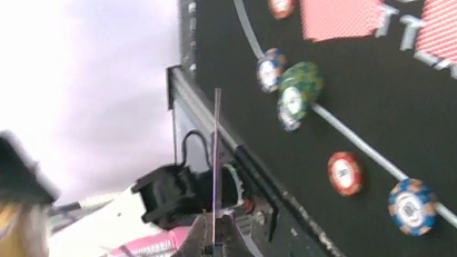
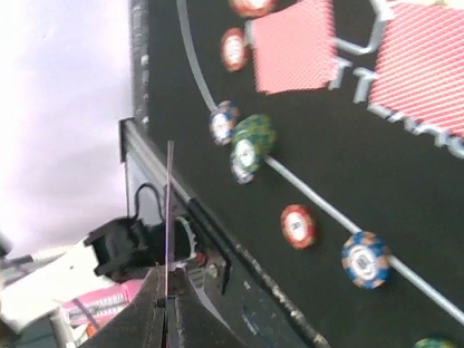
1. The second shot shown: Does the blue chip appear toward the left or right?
right
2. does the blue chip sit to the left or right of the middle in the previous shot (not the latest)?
right
